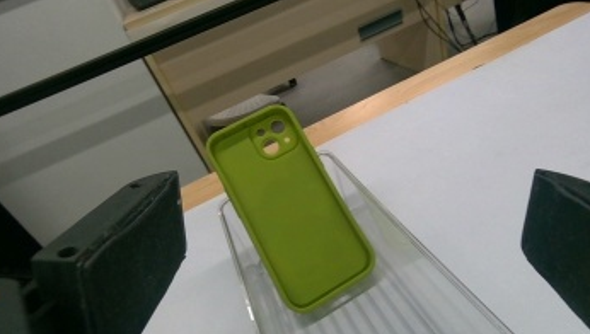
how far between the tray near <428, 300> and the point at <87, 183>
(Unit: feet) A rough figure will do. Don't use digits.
Five feet.
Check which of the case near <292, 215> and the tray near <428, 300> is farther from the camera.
The case.
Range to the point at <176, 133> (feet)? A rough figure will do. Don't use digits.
Five feet.
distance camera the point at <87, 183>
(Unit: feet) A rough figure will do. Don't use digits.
Five feet.
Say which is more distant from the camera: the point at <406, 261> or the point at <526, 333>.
The point at <406, 261>.
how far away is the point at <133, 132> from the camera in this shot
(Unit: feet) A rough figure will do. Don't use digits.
Four feet.
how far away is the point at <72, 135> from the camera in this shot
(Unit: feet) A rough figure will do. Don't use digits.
Four feet.
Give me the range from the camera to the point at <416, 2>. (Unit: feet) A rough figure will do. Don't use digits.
Five feet.
